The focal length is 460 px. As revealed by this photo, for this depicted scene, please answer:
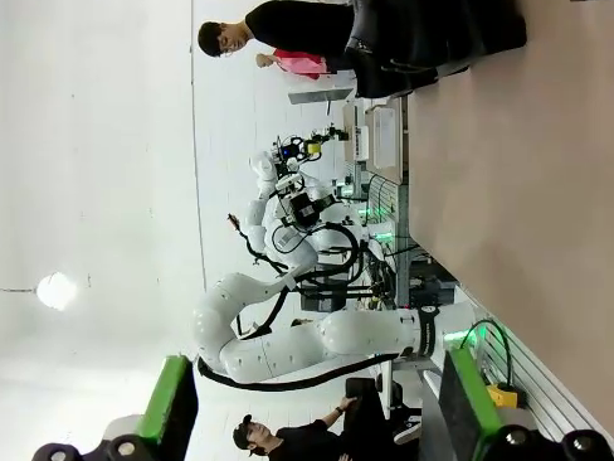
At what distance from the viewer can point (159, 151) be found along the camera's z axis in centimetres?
483.9

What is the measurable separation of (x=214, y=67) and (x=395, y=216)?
341.8 centimetres

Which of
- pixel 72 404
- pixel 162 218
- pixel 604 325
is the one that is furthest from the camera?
pixel 162 218

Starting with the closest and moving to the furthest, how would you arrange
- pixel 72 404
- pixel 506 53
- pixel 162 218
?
pixel 506 53, pixel 72 404, pixel 162 218

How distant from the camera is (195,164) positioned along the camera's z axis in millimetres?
4980

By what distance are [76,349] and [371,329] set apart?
496.3 cm

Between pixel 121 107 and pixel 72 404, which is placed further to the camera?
pixel 121 107

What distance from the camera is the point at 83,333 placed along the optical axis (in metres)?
5.074

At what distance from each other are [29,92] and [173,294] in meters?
2.939

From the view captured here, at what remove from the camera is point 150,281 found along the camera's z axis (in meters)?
5.154

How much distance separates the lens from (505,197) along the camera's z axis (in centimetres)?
61.4

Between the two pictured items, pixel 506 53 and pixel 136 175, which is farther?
pixel 136 175

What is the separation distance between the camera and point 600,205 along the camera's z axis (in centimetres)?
37.7

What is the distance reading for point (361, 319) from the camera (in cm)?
108.3

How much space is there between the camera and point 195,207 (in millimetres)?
5087

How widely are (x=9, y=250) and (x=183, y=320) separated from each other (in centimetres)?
234.4

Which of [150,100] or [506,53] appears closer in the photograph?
[506,53]

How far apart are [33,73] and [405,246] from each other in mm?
4539

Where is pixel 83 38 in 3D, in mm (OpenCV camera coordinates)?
(-2458, -2128, 4304)

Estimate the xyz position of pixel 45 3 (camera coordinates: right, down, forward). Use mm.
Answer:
(-2955, -2595, 4121)

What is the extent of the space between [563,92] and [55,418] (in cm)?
456.2

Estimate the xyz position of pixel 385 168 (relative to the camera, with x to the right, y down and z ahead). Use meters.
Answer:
(0.402, -0.319, 2.293)

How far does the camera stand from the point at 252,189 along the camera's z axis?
5176 millimetres
